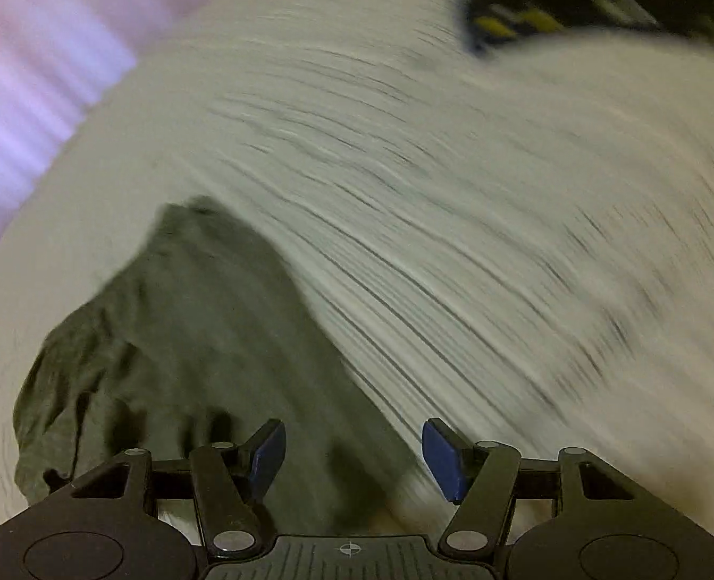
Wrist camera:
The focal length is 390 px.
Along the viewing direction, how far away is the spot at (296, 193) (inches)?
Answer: The depth is 11.9 in.
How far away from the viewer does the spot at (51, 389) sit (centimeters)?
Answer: Somewhere near 32.7 cm.
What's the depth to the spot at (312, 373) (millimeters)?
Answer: The spot at (312, 373) sits about 205 mm away.
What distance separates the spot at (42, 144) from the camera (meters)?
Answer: The camera is 1.215 m from the spot at (42, 144).
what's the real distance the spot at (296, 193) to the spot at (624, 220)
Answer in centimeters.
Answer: I'd say 22.9 cm.
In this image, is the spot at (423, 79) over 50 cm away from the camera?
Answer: Nope
